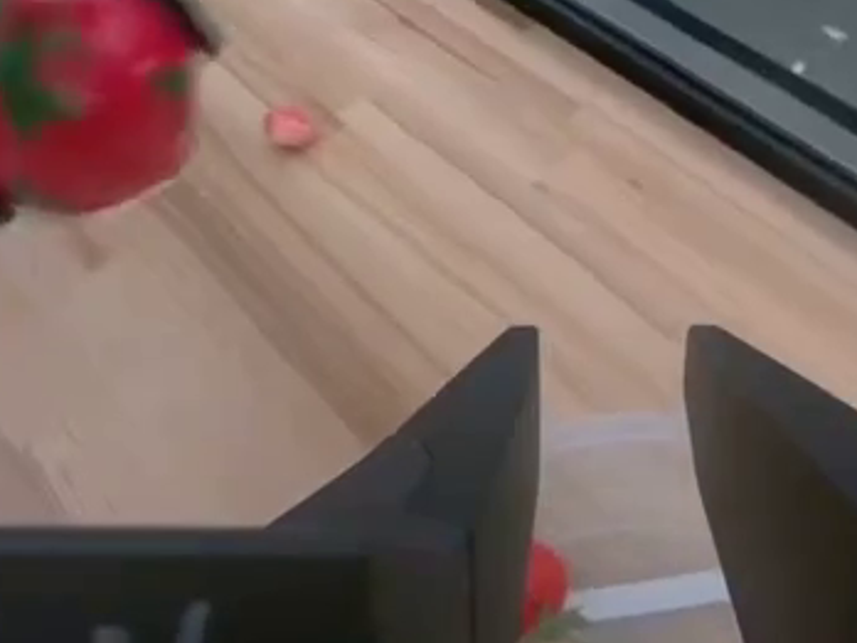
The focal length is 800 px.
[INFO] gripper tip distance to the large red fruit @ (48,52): 4.5 inches.
